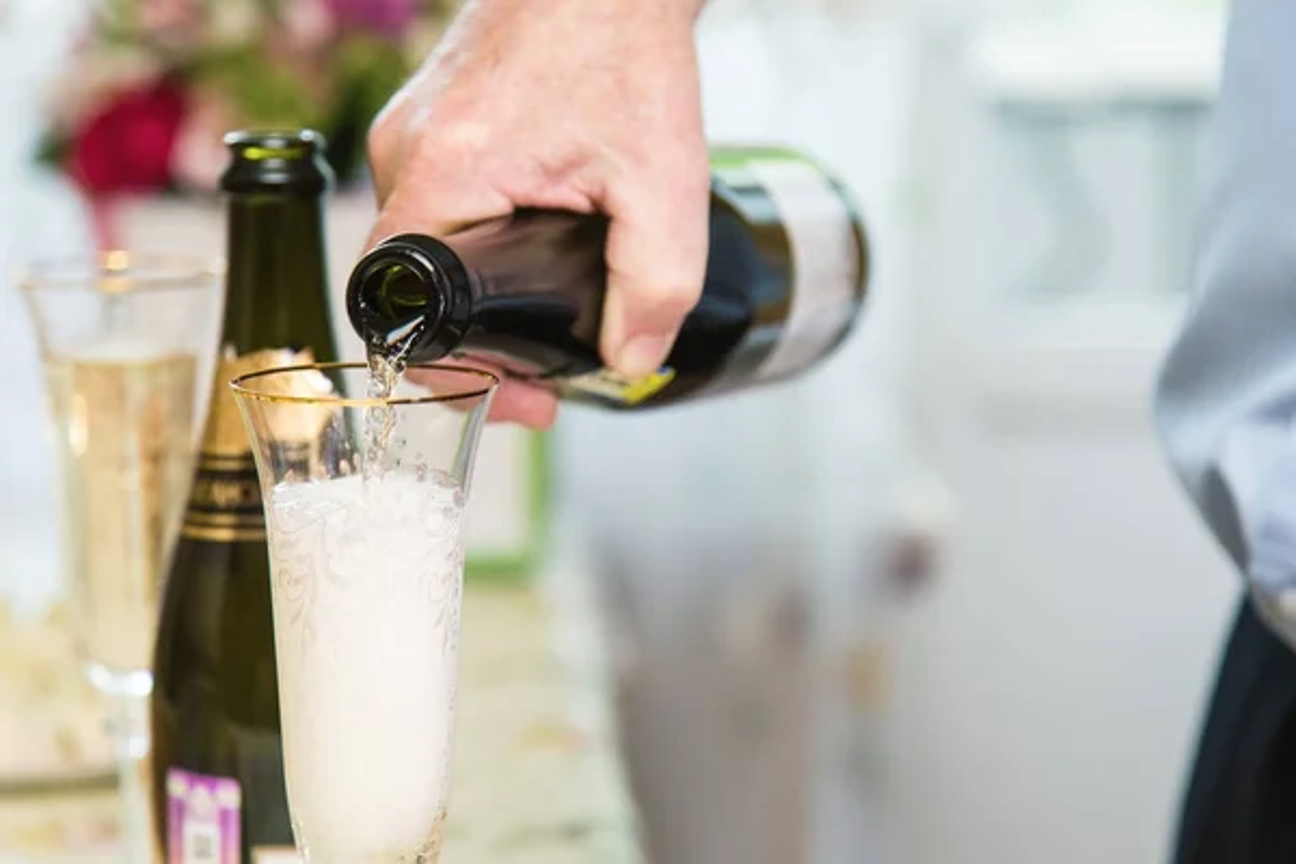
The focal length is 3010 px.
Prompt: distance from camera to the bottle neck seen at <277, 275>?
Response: 112.7 centimetres.

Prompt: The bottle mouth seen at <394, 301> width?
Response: 3.0 centimetres.

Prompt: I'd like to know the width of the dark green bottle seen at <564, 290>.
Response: 7.2 centimetres.

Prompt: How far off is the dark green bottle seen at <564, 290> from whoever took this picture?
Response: 106.0 centimetres.

